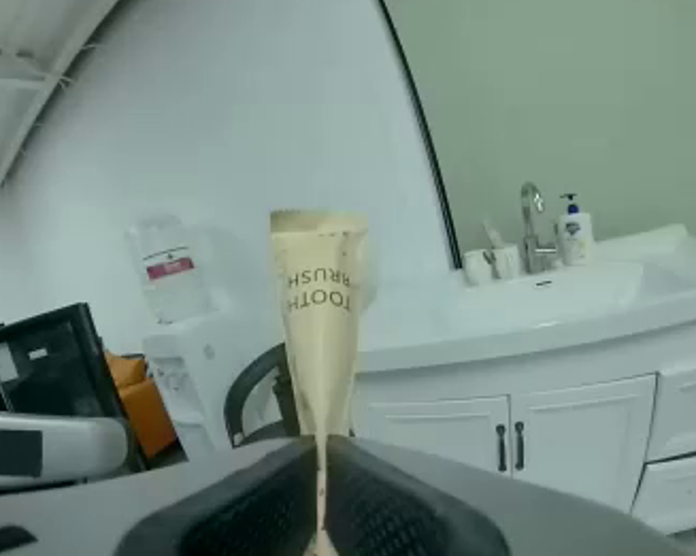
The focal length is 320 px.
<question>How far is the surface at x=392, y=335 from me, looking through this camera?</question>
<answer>70.5 centimeters</answer>
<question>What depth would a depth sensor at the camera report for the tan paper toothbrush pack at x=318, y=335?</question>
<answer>12.0 centimeters</answer>
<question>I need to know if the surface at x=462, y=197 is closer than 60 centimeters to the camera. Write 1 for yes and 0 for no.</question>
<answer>0</answer>
